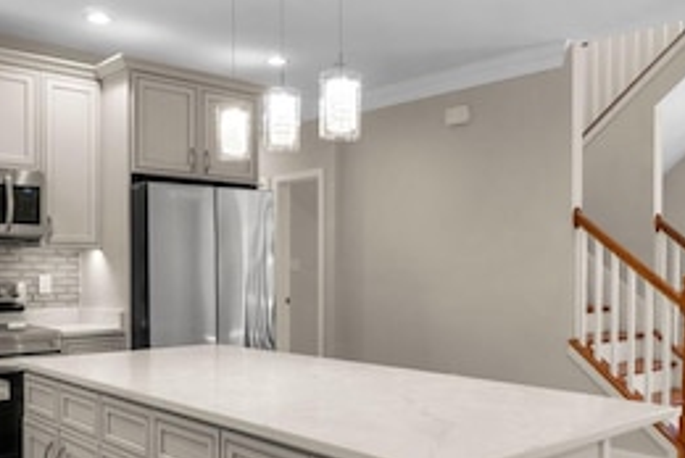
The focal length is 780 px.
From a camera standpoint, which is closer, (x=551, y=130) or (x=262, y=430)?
(x=262, y=430)

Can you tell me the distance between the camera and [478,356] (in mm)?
5295

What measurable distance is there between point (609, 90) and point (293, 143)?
163 inches

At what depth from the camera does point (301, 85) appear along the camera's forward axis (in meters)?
6.26

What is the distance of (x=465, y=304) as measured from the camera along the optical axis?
541cm

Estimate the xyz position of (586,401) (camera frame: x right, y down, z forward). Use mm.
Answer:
(682, 484, 2104)

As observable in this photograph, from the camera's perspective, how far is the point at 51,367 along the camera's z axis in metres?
2.99

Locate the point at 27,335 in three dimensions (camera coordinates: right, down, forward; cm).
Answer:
(-168, 58, 420)

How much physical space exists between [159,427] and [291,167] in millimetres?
4819

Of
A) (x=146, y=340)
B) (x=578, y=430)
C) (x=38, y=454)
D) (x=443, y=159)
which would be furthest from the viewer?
(x=443, y=159)

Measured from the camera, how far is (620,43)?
618cm

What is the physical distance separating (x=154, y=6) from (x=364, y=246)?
2.60m

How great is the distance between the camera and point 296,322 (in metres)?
6.91

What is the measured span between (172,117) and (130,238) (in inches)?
32.1

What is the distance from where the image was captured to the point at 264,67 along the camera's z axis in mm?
5689

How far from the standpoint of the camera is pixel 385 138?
20.0 feet

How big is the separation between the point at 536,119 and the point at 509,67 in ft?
1.39

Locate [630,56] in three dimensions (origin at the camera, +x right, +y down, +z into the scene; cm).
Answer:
(224, -132, 603)

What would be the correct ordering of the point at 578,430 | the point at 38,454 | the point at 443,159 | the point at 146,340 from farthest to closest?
the point at 443,159 → the point at 146,340 → the point at 38,454 → the point at 578,430

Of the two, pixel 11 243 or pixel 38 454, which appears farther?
pixel 11 243

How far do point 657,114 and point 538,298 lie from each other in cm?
176

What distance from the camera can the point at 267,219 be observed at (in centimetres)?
507

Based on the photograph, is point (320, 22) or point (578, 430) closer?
point (578, 430)
